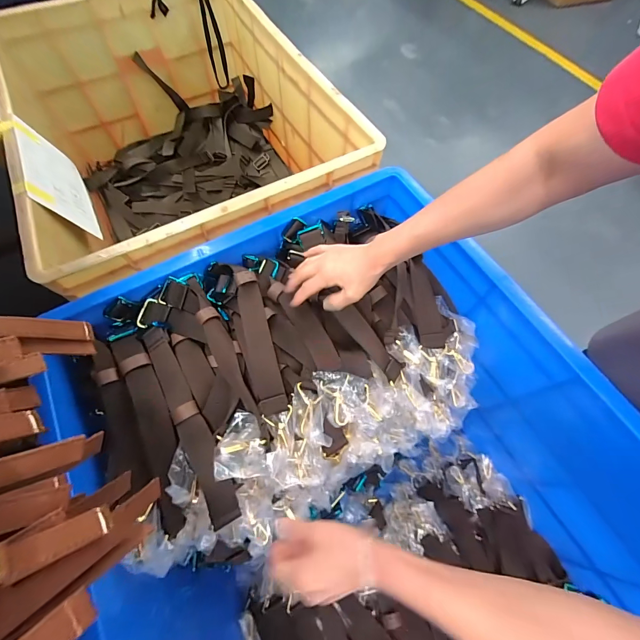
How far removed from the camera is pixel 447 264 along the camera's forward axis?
20.96 inches

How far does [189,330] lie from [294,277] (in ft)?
0.543

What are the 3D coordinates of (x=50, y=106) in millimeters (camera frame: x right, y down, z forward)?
(-798, -638, 958)

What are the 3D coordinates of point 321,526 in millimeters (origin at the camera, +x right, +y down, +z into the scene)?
(2, 201, 349)

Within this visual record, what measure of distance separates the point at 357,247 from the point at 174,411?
0.320 metres

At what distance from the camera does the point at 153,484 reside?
0.299 meters

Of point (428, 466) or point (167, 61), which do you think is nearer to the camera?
point (428, 466)

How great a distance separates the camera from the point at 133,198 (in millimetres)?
1041

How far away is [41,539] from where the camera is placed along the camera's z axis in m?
0.182

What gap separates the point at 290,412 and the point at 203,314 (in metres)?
0.173

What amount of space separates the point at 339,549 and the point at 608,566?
570mm

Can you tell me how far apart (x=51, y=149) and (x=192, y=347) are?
23.25 inches

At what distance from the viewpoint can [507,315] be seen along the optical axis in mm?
509

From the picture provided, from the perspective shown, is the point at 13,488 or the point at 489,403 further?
the point at 489,403

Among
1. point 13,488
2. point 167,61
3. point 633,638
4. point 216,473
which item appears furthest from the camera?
point 167,61

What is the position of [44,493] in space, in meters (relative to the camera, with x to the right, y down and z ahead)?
(-0.153, 0.095, 0.195)

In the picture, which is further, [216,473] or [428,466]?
[428,466]

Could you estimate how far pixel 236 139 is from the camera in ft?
3.526

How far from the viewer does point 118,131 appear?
108.8 centimetres

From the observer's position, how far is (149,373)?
1.488 ft

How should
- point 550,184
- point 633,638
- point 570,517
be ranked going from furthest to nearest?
point 570,517, point 550,184, point 633,638

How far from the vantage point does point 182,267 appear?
0.494 metres

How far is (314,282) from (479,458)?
24.10 inches
